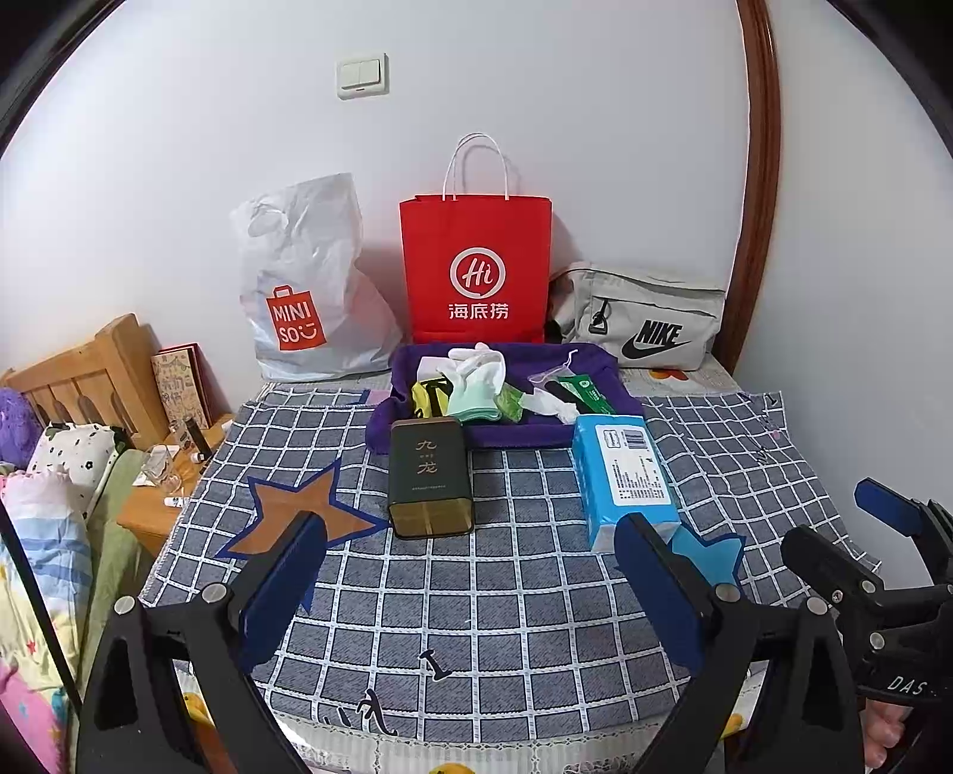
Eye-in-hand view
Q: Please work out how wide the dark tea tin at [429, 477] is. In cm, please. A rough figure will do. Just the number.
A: 8
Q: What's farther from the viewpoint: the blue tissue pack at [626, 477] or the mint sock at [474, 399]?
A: mint sock
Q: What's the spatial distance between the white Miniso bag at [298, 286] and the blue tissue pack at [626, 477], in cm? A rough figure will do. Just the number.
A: 48
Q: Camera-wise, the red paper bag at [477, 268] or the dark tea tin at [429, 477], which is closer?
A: dark tea tin
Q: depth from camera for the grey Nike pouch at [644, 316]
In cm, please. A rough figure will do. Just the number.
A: 56
